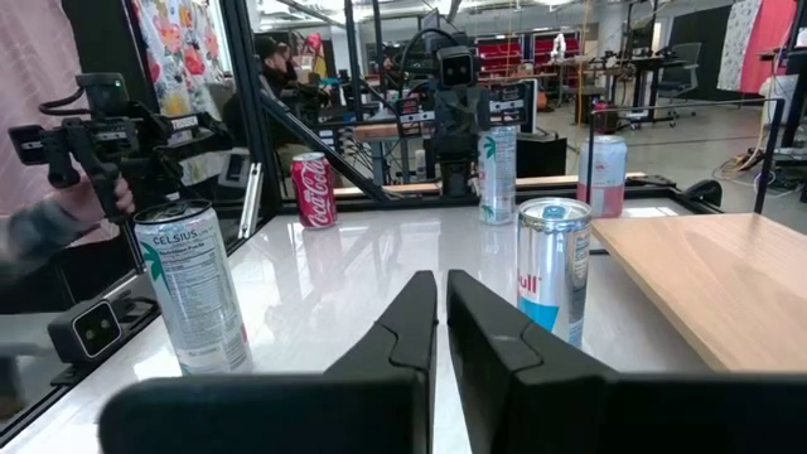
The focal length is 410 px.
> Is the fingertip distance to the blue can at column 552, row 267 shorter than 270 millimetres? Answer yes or no.
yes
